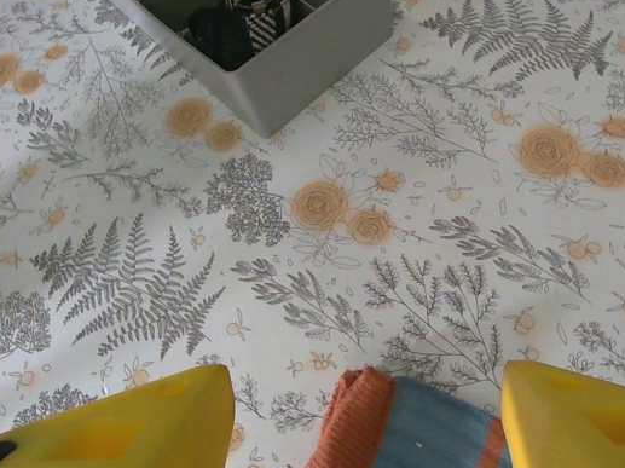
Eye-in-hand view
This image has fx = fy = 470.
**Compare the dark striped sock seen at (x=246, y=16) and the grey tray seen at (x=322, y=50): which one is farther from the gripper's fingertips?**
the grey tray

**The dark striped sock seen at (x=246, y=16) is the target. Which way does the flowered table cover seen at (x=479, y=134) have to move in the image to reach it, right or left?**
left

**The dark striped sock seen at (x=246, y=16) stays where it is. Does the flowered table cover seen at (x=479, y=134) need to move up or down in the image to get there?**
up

